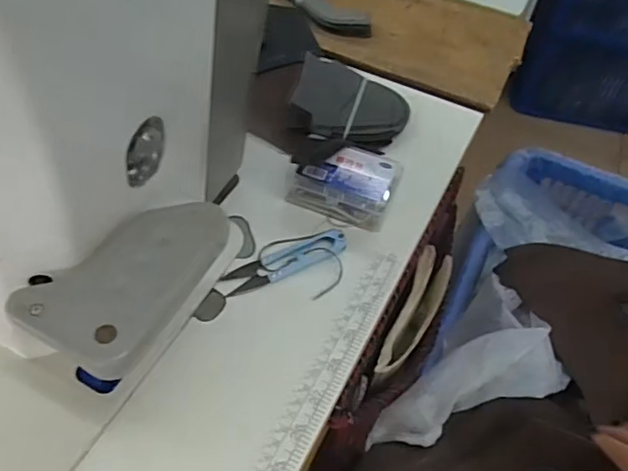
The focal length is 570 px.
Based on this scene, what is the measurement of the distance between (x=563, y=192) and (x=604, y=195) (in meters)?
0.05

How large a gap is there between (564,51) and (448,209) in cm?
111.7

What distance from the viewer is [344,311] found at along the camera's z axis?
0.41 metres

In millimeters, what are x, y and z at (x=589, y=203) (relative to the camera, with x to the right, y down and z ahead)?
(387, -45, 803)

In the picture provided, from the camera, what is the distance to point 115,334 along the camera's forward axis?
28.0cm

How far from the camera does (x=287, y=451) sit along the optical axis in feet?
1.14

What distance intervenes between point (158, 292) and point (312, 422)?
134 mm

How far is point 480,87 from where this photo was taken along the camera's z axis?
574 mm

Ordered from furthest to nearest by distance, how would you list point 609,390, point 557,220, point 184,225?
point 557,220 > point 609,390 > point 184,225

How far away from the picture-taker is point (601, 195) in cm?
78.0

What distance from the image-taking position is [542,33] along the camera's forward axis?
1421 mm

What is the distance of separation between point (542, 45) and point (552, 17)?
72 millimetres

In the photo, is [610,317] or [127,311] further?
[610,317]

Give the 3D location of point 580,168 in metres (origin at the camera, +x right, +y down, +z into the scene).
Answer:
(0.365, -0.091, 0.780)

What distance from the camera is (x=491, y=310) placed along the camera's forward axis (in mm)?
566

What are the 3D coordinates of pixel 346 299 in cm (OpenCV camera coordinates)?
(2.4, 4.7, 41.9)

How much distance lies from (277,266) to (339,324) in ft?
0.21

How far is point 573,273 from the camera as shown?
64.7cm

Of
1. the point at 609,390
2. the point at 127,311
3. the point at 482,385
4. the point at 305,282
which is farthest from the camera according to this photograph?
the point at 609,390

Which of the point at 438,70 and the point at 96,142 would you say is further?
the point at 96,142

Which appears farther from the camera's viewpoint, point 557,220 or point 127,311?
point 557,220

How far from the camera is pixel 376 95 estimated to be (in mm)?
536

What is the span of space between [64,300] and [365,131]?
30.7cm
